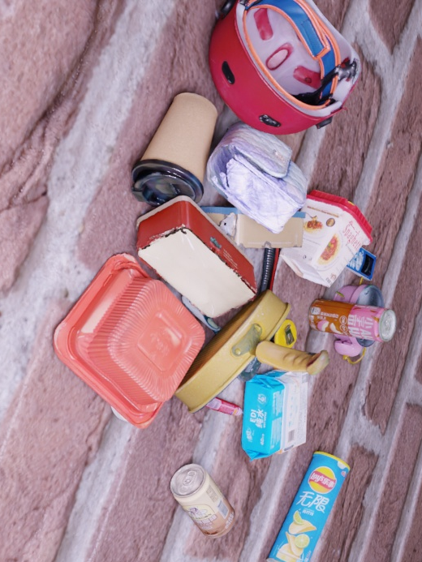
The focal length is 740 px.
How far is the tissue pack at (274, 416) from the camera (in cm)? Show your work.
Endpoints: (273, 372), (273, 454)
True span ≈ 13.2 cm
Span in the image = 454 − 372 = 82 px
Depth = focal length × true span / span in the image = 740 × 13.2 / 82 = 119.1 cm
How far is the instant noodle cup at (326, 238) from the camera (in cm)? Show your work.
Endpoints: (346, 198), (308, 280)
True span ≈ 14.9 cm
Span in the image = √((346 − 308)² + (280 − 198)²) = 90 px
Depth = focal length × true span / span in the image = 740 × 14.9 / 90 = 122.5 cm
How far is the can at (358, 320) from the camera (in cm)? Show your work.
Endpoints: (308, 314), (396, 327)
True span ≈ 15.3 cm
Span in the image = √((396 − 308)² + (327 − 314)²) = 89 px
Depth = focal length × true span / span in the image = 740 × 15.3 / 89 = 127.2 cm
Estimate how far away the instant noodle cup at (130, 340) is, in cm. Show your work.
Endpoints: (80, 296), (180, 383)
True span ≈ 16.5 cm
Span in the image = √((180 − 80)² + (383 − 296)²) = 133 px
Depth = focal length × true span / span in the image = 740 × 16.5 / 133 = 91.8 cm
